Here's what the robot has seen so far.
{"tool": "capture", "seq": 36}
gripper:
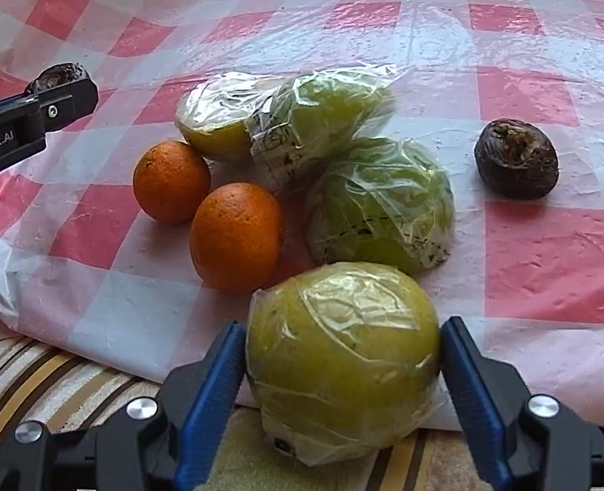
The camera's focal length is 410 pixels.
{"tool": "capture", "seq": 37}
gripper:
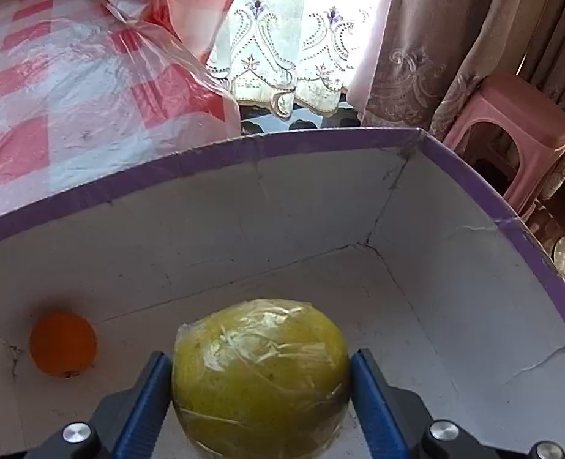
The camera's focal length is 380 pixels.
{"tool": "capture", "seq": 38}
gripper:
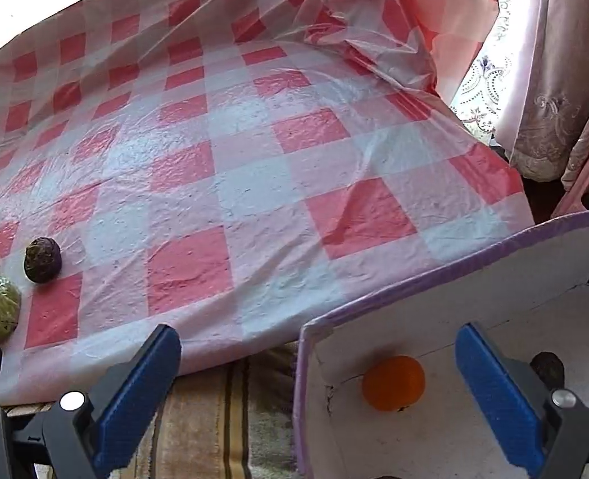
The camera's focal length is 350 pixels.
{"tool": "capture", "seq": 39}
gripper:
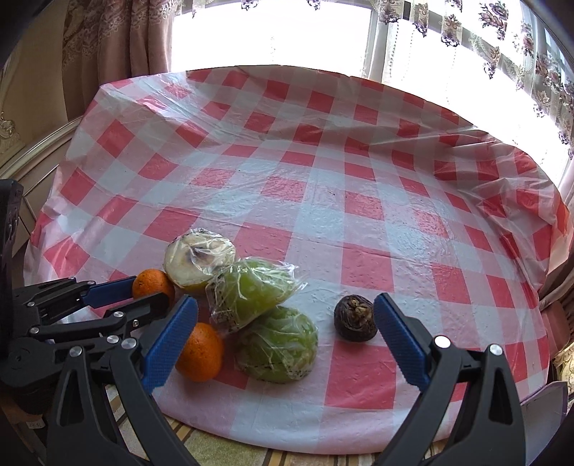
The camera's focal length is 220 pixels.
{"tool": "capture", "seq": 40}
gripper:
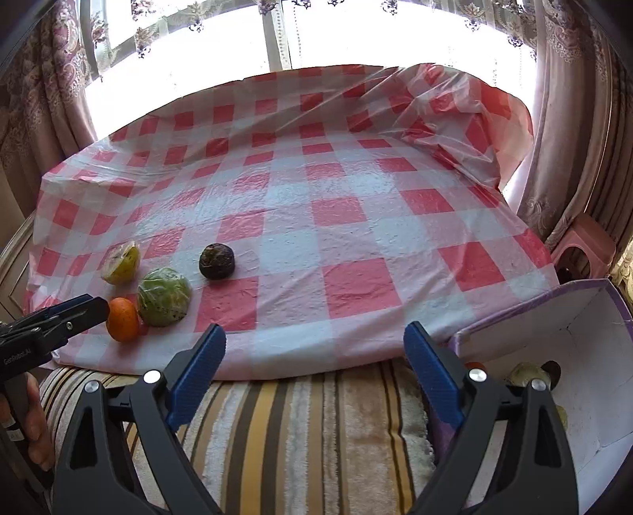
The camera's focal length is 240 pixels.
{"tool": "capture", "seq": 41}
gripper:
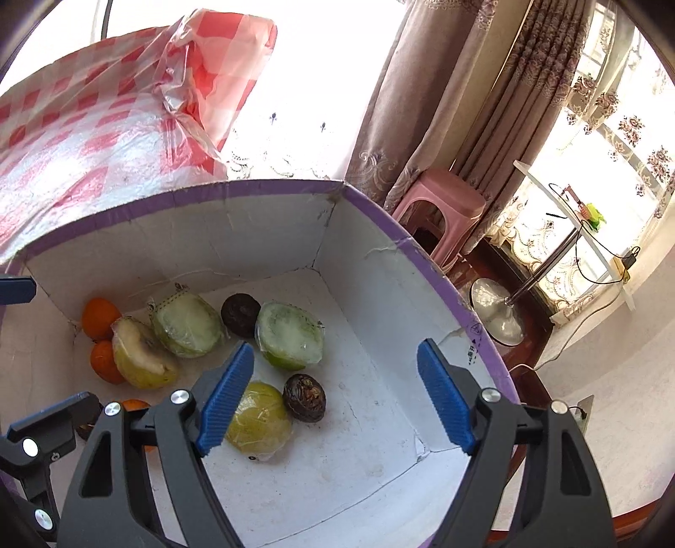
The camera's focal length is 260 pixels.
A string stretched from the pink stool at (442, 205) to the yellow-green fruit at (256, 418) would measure 93 cm.
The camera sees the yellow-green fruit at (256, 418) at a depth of 16 cm.
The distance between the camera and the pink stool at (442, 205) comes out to 88 cm.
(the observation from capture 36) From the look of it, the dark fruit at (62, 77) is 18 cm from the camera.
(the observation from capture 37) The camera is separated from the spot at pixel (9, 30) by 30 cm.
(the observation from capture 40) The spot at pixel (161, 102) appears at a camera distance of 51 cm.
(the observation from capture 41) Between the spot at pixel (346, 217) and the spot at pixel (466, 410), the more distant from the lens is the spot at pixel (346, 217).
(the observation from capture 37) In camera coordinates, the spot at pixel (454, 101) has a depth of 90 cm.
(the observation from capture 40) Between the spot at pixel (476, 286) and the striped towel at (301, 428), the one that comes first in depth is the striped towel at (301, 428).
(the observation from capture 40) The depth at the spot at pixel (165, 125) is 49 cm.
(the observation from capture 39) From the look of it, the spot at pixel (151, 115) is 32 cm from the camera.
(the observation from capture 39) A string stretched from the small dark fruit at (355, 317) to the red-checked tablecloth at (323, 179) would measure 23 cm.
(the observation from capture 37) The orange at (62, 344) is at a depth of 18 cm.
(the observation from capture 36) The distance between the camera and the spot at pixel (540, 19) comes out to 25 cm.
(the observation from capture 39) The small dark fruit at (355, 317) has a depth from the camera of 15 cm.
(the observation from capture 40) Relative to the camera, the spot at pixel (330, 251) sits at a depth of 23 cm.
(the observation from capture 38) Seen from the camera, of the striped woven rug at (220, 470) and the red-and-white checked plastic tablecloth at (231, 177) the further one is the red-and-white checked plastic tablecloth.
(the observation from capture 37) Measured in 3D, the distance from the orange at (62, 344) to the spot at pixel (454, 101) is 101 cm.
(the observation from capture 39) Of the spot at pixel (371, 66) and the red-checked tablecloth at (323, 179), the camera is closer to the red-checked tablecloth at (323, 179).
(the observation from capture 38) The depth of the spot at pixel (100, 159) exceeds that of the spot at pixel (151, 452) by 18 cm.
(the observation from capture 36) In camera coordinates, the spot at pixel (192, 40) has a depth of 34 cm.
